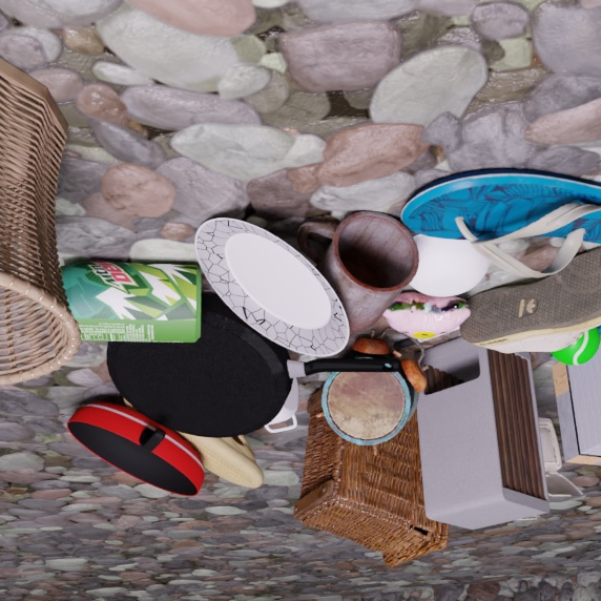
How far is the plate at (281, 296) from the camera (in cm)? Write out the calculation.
Edges: (198, 228), (346, 346)
True size ≈ 19.5 cm
Size in the image = √((346 − 198)² + (346 − 228)²) = 189 px
Focal length ≈ 960 px
Depth = focal length × true size ÷ size in the image = 960 × 19.5 ÷ 189 = 99.0 cm
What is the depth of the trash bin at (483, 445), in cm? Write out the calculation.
Edges: (461, 338), (486, 528)
True size ≈ 25.1 cm
Size in the image = √((486 − 461)² + (528 − 338)²) = 192 px
Depth = focal length × true size ÷ size in the image = 960 × 25.1 ÷ 192 = 125.5 cm
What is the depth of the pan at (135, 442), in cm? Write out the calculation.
Edges: (75, 410), (203, 481)
True size ≈ 20.1 cm
Size in the image = √((203 − 75)² + (481 − 410)²) = 146 px
Depth = focal length × true size ÷ size in the image = 960 × 20.1 ÷ 146 = 132.2 cm
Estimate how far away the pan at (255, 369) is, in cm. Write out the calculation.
Edges: (106, 358), (397, 365)
True size ≈ 34.7 cm
Size in the image = √((397 − 106)² + (365 − 358)²) = 291 px
Depth = focal length × true size ÷ size in the image = 960 × 34.7 ÷ 291 = 114.5 cm
